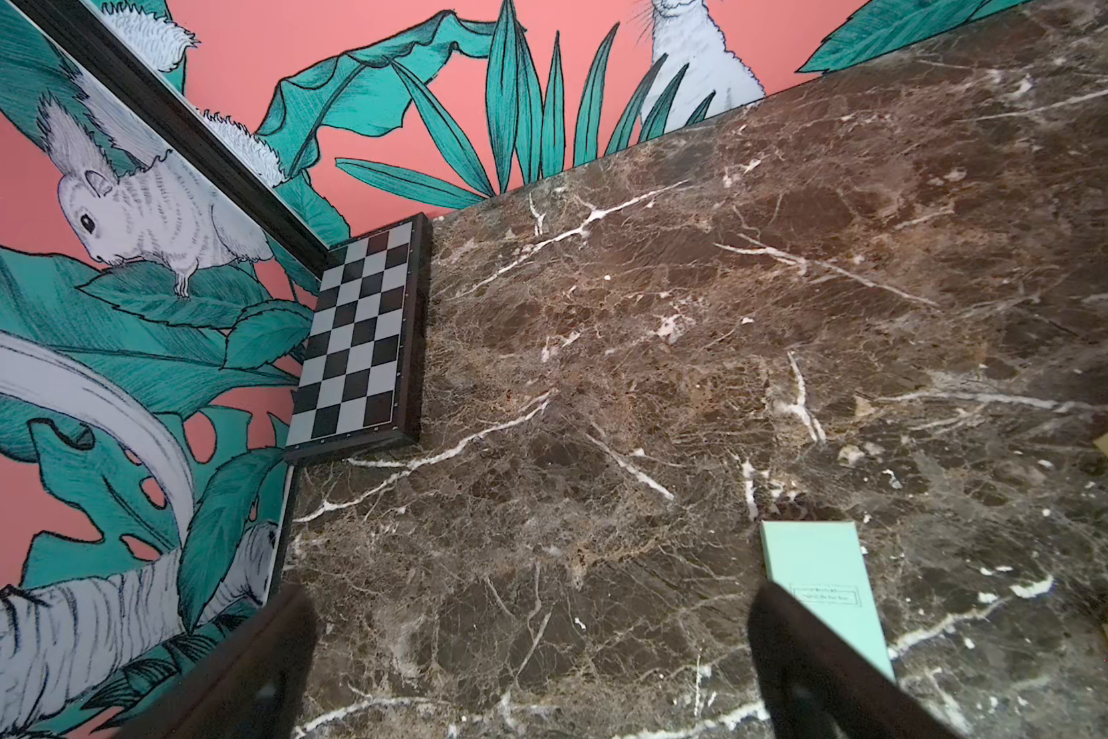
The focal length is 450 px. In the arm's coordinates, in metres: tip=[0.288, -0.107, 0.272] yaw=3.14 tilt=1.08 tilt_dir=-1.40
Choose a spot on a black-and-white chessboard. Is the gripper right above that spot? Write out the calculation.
Black-and-white chessboard: pixel (363, 363)
Where the gripper would land: (648, 648)
Gap right in the picture ~ -0.260 m
Gap up in the picture ~ 0.247 m
Picture right, in the arm's axes = (cos(yaw), sin(yaw)) = (cos(3.14), sin(3.14)) = (-1.000, 0.002)
Picture up, in the arm's axes = (-sin(yaw), cos(yaw)) = (-0.002, -1.000)
Move = gap right * picture right + gap up * picture up = -0.260 * (-1.000, 0.002) + 0.247 * (-0.002, -1.000) = (0.260, -0.248) m
New position = tip + move = (0.288, -0.107) + (0.260, -0.248) = (0.548, -0.355) m
Distance to move = sqrt(0.260**2 + (-0.248)**2) = 0.359 m
Lined up (within 0.02 m)? 0.359 >= 0.02, so no
